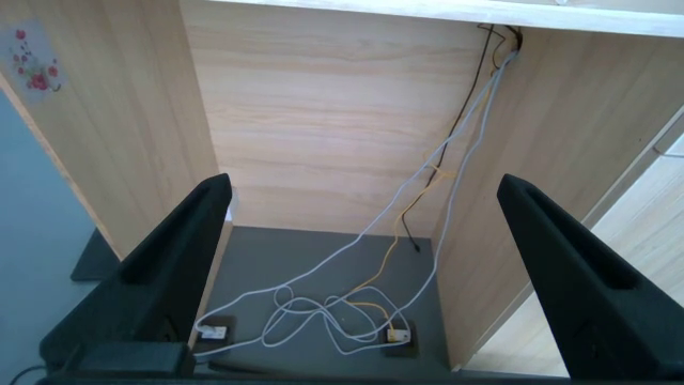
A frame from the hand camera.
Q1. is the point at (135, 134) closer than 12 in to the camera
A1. nope

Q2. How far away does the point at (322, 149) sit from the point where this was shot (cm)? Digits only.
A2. 110.0

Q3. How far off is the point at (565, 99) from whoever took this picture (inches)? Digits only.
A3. 25.4

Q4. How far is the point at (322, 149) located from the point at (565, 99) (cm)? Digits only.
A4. 64.3

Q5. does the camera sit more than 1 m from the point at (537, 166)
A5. nope

